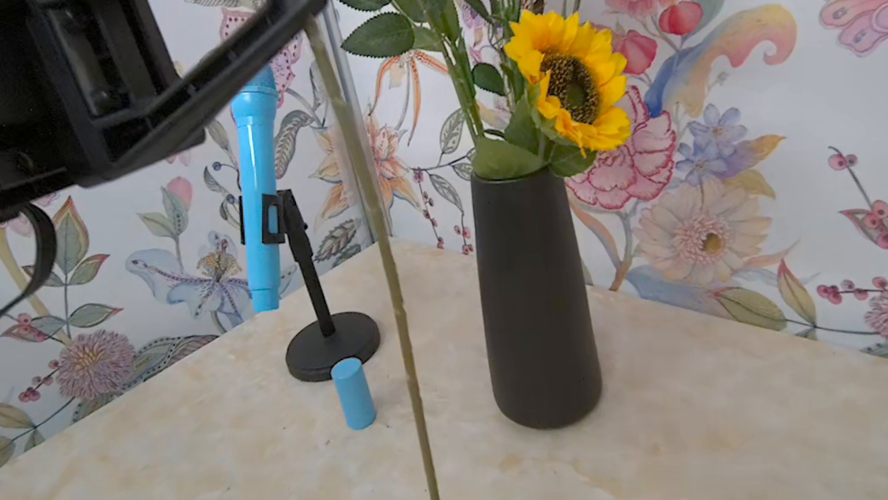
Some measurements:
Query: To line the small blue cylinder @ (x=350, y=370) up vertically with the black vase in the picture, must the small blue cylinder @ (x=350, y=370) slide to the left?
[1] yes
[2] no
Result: 2
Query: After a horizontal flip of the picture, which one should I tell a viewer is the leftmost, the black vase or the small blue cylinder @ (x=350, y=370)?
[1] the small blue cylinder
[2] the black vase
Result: 2
